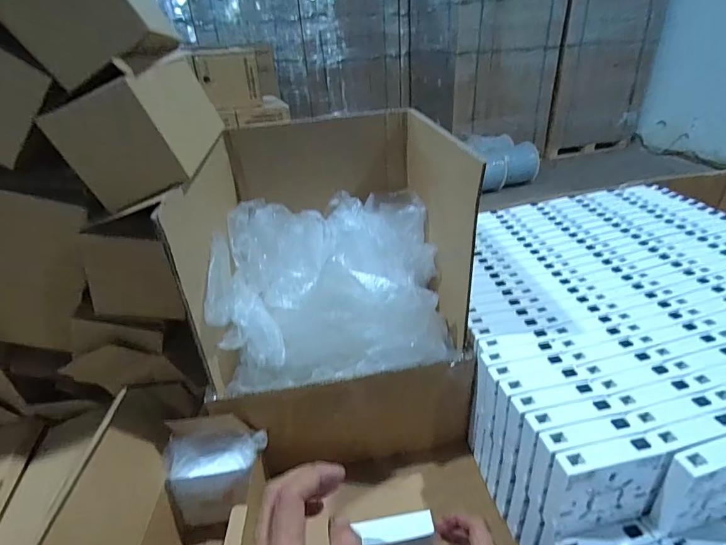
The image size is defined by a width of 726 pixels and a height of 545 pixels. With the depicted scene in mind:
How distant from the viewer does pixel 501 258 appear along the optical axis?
0.620 metres

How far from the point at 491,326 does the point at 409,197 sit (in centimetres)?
21.4

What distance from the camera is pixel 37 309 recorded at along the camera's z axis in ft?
1.420

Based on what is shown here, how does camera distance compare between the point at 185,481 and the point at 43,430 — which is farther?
the point at 43,430

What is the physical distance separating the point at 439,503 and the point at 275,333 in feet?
0.913

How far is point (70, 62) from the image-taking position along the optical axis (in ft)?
1.216

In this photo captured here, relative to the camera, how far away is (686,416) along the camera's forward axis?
358mm

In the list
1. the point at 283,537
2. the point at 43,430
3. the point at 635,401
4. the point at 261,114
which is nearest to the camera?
the point at 283,537

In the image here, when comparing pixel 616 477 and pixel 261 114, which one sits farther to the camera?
pixel 261 114

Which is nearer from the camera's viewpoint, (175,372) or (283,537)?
(283,537)

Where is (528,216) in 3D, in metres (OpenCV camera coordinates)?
(0.295, -0.101, 0.729)

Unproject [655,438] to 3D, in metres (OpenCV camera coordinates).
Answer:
(0.245, 0.139, 0.342)

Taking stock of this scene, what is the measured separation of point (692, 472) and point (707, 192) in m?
0.793

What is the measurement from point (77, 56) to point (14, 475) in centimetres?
42.4

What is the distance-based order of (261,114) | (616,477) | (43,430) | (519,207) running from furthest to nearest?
(261,114) → (519,207) → (43,430) → (616,477)

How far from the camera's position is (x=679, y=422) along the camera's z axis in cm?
35.4

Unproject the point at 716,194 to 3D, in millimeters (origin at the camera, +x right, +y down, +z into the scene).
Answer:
(744, -164, 859)

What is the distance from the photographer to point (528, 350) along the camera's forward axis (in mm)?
443

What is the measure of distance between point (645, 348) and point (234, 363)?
0.465m

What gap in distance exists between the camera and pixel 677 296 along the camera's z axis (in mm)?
514

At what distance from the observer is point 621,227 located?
67.6 centimetres

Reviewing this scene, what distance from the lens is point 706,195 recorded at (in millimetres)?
868

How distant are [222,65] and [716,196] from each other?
246.4 cm
